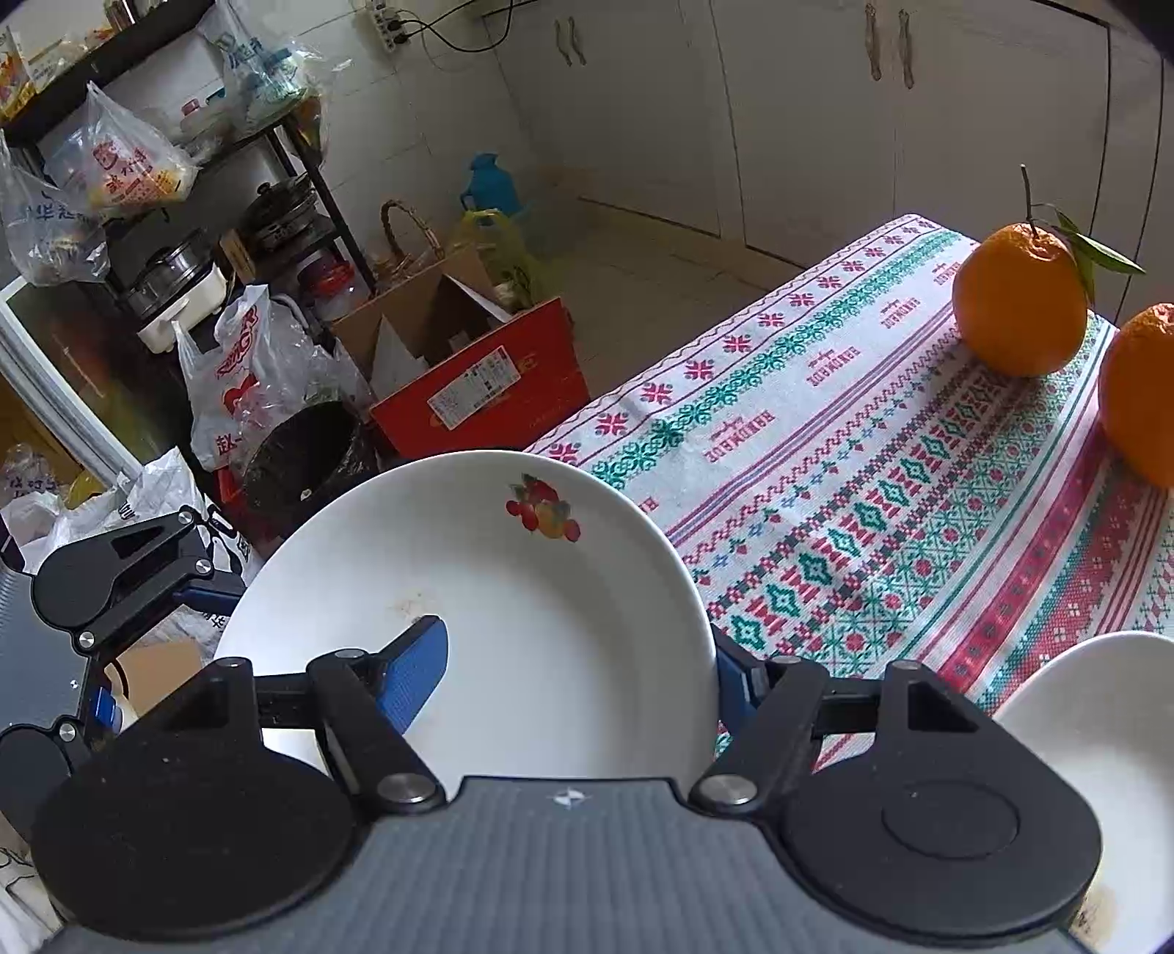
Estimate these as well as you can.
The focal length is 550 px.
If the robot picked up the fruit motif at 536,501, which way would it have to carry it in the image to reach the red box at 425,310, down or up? up
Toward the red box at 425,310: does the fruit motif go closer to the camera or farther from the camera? farther
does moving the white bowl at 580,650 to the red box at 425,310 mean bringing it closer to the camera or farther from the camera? farther
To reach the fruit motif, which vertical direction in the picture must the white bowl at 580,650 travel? up
